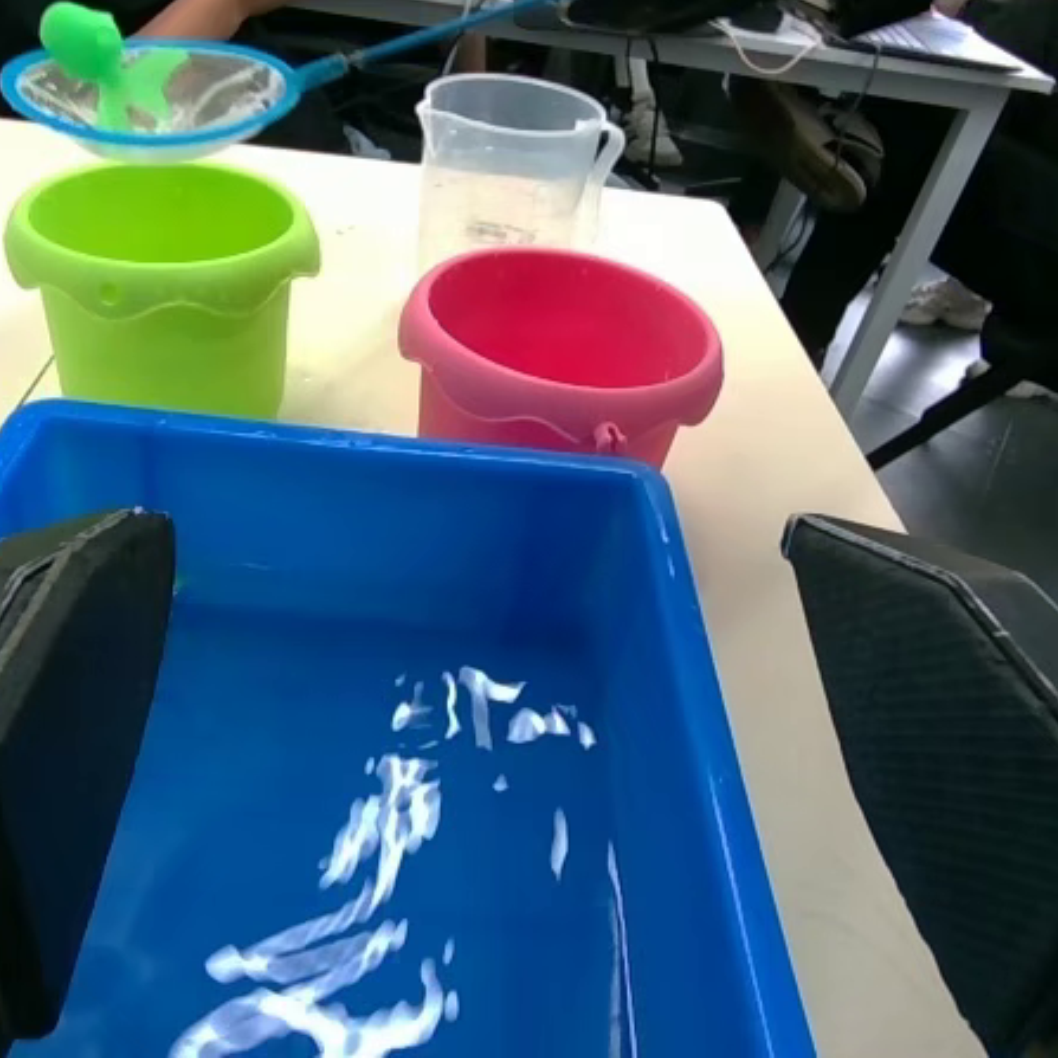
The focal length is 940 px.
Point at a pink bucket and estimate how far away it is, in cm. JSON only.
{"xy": [555, 349], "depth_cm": 38.8}
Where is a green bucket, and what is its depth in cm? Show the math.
Position in the image: (169, 325)
Edges: (11, 268), (287, 297)
Span in pixels = sqrt((287 - 11)^2 + (297 - 268)^2) = 278 px
Real span ≈ 9.2 cm
Depth = focal length * real span / span in pixels = 940 * 9.2 / 278 = 31.1 cm
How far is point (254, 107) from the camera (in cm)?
33.7
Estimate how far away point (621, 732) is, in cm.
25.5
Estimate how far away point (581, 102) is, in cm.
44.8
